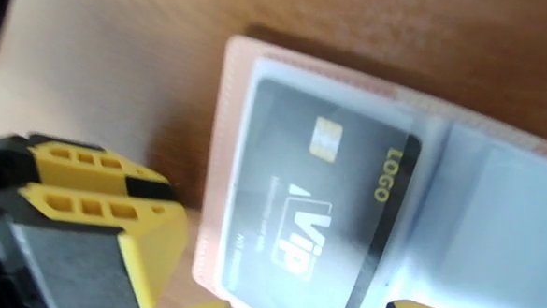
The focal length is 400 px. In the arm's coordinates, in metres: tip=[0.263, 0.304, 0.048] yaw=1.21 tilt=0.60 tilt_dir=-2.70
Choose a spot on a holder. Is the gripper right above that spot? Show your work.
Holder: pixel (534, 221)
Going straight down, the gripper lands at: (374, 258)
Error right in the picture ~ 0.048 m
Error up in the picture ~ 0.016 m
Picture right, in the arm's axes = (cos(yaw), sin(yaw)) = (cos(1.21), sin(1.21)) = (0.353, 0.936)
Picture up, in the arm's axes = (-sin(yaw), cos(yaw)) = (-0.936, 0.353)
Move = error right * picture right + error up * picture up = 0.048 * (0.353, 0.936) + 0.016 * (-0.936, 0.353) = (0.002, 0.051) m
Target = tip + move = (0.263, 0.304) + (0.002, 0.051) = (0.265, 0.355) m
Distance to move = sqrt(0.002**2 + 0.051**2) = 0.051 m
Lined up (within 0.02 m)? 0.051 >= 0.02, so no
